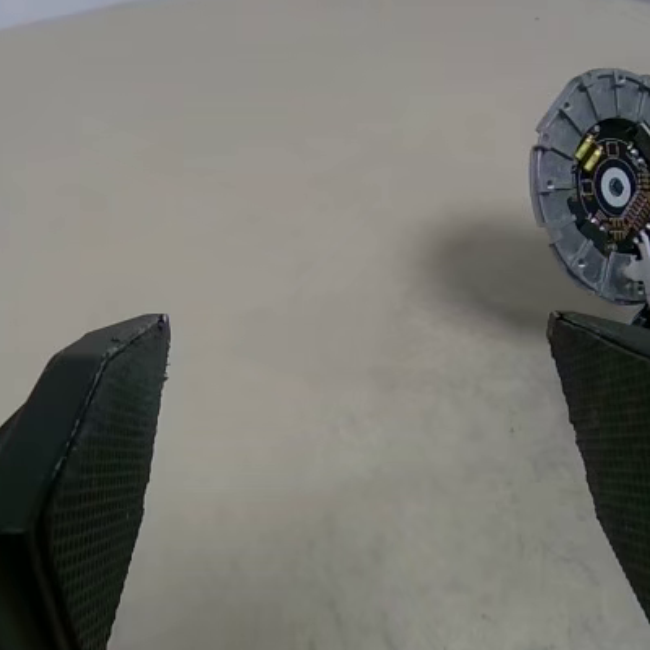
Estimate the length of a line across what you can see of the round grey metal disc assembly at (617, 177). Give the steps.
Physical span ~ 8.2 cm
Endpoints: (612, 301), (623, 70)
Apparent span = sqrt((623 - 612)**2 + (301 - 70)**2) = 231 px
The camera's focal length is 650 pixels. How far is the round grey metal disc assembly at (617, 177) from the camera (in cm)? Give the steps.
Distance from the camera = focal length * physical span / apparent span = 650 * 8.2 / 231 = 23.1 cm
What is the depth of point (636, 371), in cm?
7.8
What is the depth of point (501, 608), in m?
0.181
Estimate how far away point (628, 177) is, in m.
0.230
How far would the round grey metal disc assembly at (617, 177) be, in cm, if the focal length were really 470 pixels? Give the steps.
Distance from the camera = focal length * physical span / apparent span = 470 * 8.2 / 231 = 16.7 cm
